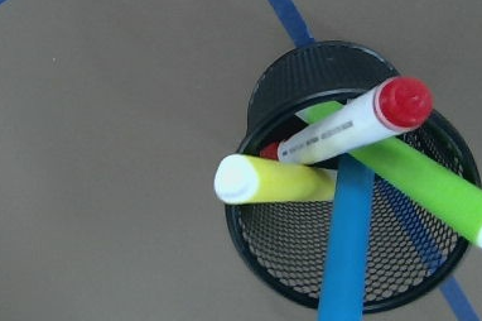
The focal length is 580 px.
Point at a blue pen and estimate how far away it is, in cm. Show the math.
Position in the image: (346, 257)
Opposite edges: (326, 255), (365, 259)
Span in the image = √((365 - 326)² + (259 - 255)²) = 39 px
Real span ≈ 1.4 cm
Depth = focal length × real span / span in the image = 580 × 1.4 / 39 = 20.8 cm
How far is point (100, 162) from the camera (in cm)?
32.5
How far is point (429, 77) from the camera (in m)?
0.287
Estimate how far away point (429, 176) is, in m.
0.203
